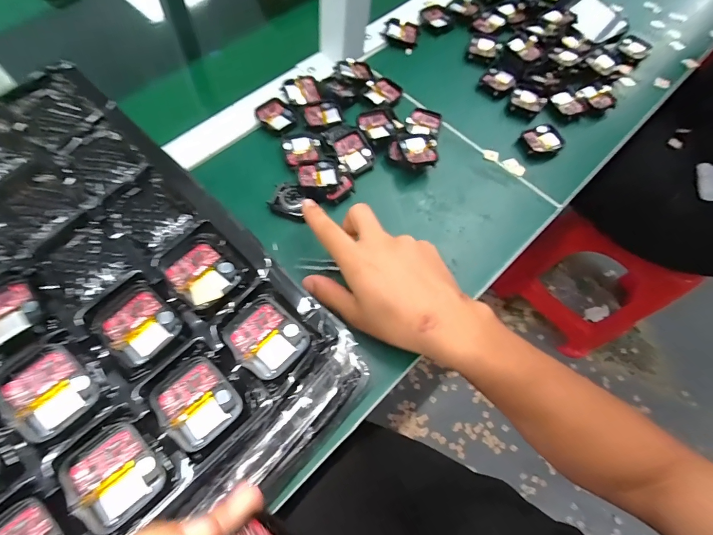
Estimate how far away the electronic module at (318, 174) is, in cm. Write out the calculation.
Opposite edges: (297, 177), (338, 172)
Physical span ≈ 4.2 cm
Span in the image = √((338 − 297)² + (177 − 172)²) = 41 px
Focal length ≈ 360 px
Depth = focal length × physical span ÷ span in the image = 360 × 4.2 ÷ 41 = 36.9 cm
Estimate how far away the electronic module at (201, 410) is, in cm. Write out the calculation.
Opposite edges: (164, 431), (224, 376)
Physical span ≈ 4.4 cm
Span in the image = √((224 − 164)² + (431 − 376)²) = 81 px
Depth = focal length × physical span ÷ span in the image = 360 × 4.4 ÷ 81 = 19.6 cm
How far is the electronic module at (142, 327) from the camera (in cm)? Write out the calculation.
Opposite edges: (108, 348), (165, 301)
Physical span ≈ 4.2 cm
Span in the image = √((165 − 108)² + (348 − 301)²) = 74 px
Depth = focal length × physical span ÷ span in the image = 360 × 4.2 ÷ 74 = 20.4 cm
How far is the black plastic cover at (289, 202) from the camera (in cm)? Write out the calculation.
Opposite edges: (267, 202), (302, 202)
Physical span ≈ 3.4 cm
Span in the image = 302 − 267 = 35 px
Depth = focal length × physical span ÷ span in the image = 360 × 3.4 ÷ 35 = 35.0 cm
